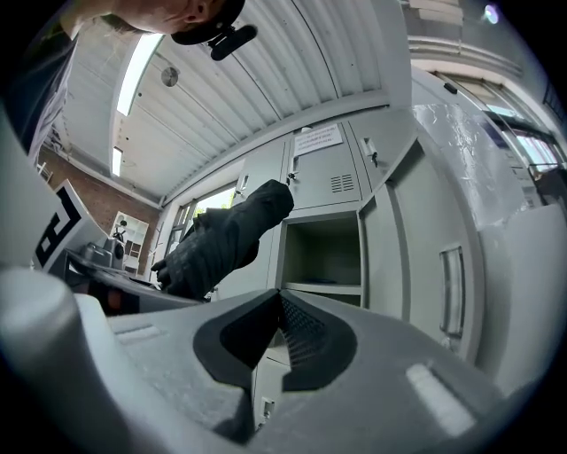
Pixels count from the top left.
depth reading for the spot at pixel x=175, y=163: 206.9 cm
farther from camera (the spot at pixel x=350, y=124 vs the spot at pixel x=376, y=271): the spot at pixel x=350, y=124
line length the spot at pixel x=311, y=101 to the spot at pixel x=350, y=124: 118.7 cm
the spot at pixel x=377, y=221 to the spot at pixel x=213, y=190 dist: 276.7 cm
the spot at pixel x=377, y=221 vs the spot at pixel x=311, y=101 nearer camera: the spot at pixel x=377, y=221
the spot at pixel x=199, y=160/the spot at pixel x=213, y=190 farther from lens: the spot at pixel x=213, y=190
